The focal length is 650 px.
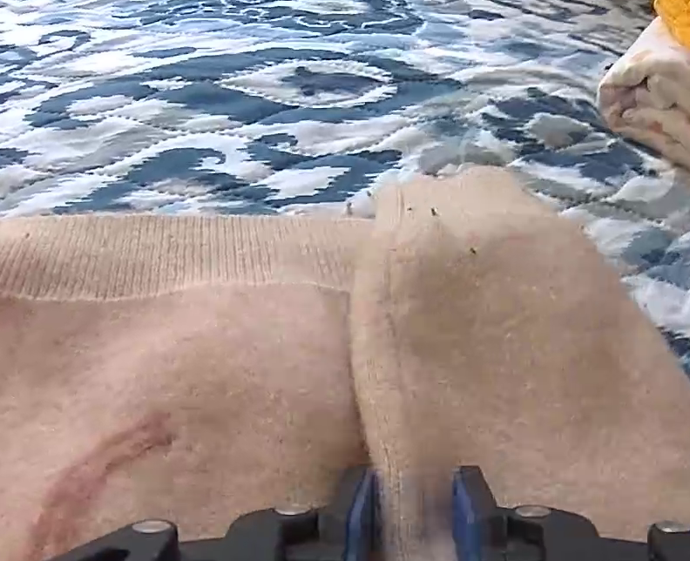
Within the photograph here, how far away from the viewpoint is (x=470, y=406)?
17.1cm

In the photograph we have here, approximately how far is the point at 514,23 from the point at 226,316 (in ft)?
1.334

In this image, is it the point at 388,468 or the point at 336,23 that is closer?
the point at 388,468

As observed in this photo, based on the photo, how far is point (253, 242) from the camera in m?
0.233

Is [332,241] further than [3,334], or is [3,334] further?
[332,241]

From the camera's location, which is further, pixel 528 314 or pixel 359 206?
pixel 359 206

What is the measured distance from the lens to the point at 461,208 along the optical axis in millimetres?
225

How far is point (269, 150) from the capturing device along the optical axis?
28.8cm

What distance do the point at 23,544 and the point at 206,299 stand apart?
0.307ft

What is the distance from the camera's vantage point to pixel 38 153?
0.270 metres

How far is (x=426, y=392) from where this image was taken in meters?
0.172

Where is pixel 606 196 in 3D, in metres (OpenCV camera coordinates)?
(0.128, -0.043, 0.300)

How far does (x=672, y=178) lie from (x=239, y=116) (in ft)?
0.784

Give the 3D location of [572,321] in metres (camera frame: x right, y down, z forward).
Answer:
(0.070, 0.012, 0.191)

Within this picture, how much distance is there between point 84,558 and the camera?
0.079 meters

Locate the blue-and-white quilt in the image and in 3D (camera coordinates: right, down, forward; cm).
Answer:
(106, 59), at (-14.2, -13.1, 35.1)

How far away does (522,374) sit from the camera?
179 millimetres

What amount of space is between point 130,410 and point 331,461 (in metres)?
0.055

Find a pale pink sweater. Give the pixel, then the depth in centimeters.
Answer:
[63,364], 17.6 centimeters
